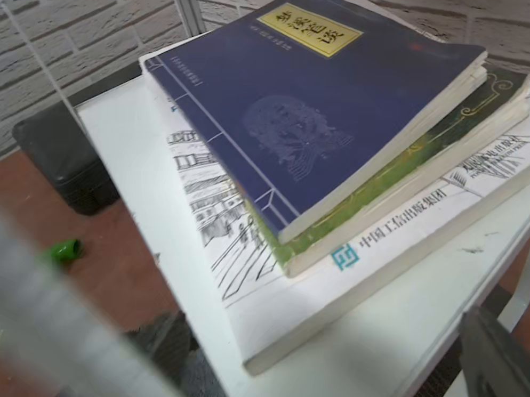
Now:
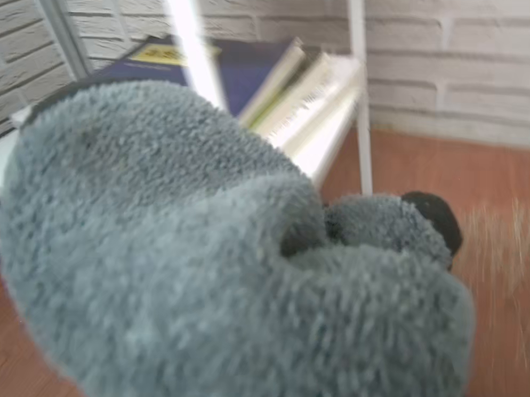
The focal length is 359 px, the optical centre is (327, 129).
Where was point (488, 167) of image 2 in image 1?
out of view
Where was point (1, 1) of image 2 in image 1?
out of view
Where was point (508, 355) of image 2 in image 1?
out of view
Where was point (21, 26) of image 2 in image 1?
out of view
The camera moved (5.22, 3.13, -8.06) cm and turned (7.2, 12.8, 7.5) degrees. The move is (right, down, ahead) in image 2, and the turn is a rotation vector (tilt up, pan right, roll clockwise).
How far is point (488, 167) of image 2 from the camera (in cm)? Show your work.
Match in image 1: out of view, so can't triangulate
Estimated depth ~ 50.3 cm
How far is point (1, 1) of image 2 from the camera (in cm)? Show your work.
Match in image 1: out of view, so can't triangulate
Estimated depth ~ 73.7 cm
